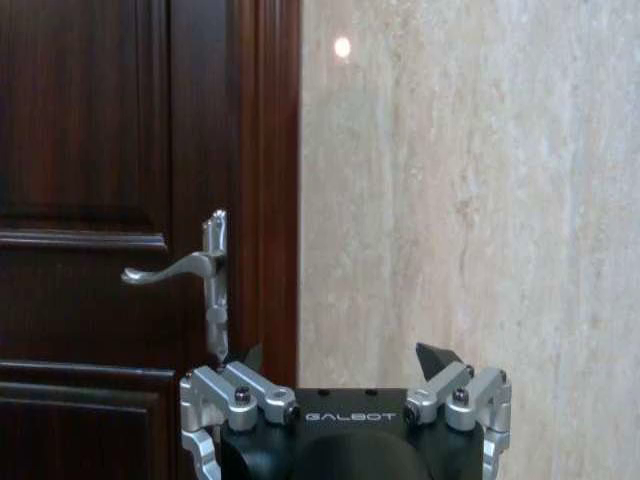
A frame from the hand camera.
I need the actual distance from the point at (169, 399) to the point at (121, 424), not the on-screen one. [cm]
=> 7.7 cm
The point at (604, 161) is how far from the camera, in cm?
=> 28.1 cm
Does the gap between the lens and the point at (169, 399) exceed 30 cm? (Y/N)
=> Y
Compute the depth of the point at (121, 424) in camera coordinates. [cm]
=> 44.5 cm
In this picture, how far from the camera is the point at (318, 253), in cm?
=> 30.8 cm
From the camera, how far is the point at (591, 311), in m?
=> 0.290 m
